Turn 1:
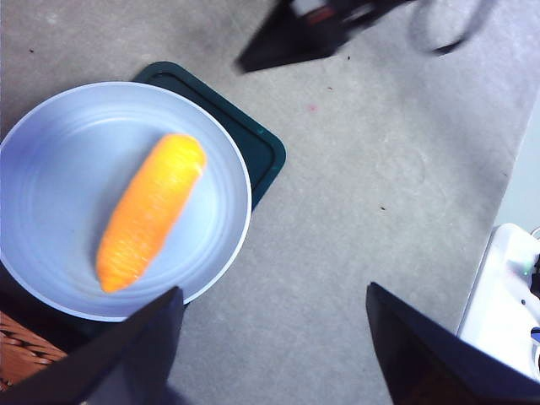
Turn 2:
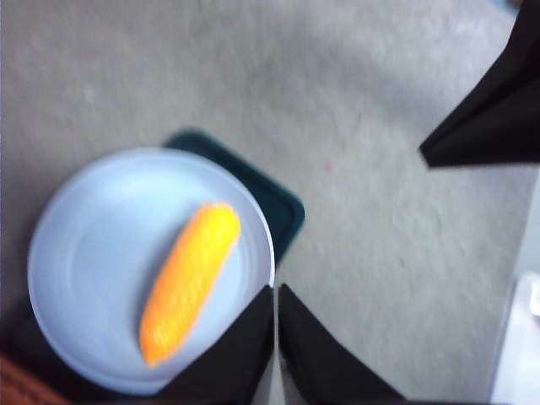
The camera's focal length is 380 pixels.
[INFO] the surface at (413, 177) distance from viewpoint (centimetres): 48
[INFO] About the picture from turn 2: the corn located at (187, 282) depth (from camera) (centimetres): 32
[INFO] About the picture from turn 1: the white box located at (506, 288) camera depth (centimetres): 43
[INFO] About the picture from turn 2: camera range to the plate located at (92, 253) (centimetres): 35
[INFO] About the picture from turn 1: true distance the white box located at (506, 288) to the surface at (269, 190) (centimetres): 29
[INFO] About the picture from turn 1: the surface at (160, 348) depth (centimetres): 10
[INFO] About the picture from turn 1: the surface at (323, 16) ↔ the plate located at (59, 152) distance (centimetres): 25
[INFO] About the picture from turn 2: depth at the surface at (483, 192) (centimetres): 50
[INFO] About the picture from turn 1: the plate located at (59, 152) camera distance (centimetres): 33
